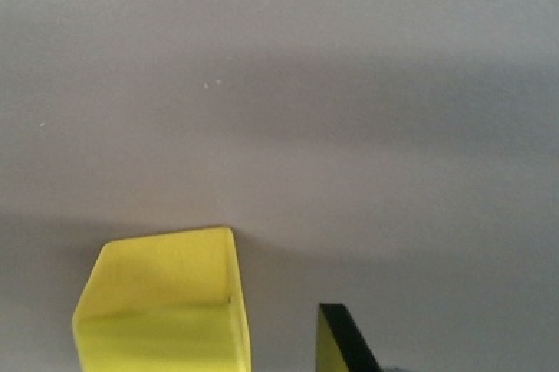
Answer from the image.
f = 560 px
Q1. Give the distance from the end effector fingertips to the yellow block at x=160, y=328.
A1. 0.003 metres

